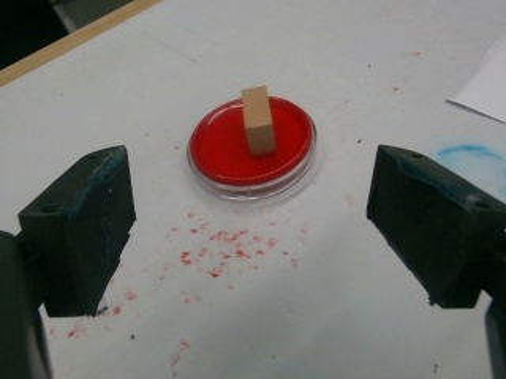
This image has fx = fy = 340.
check: width of the wooden block < 3 cm? Write 1 for yes and 0 for no. 1
What is the longest measurement of the wooden block (centimetres)? Number only. 3.8
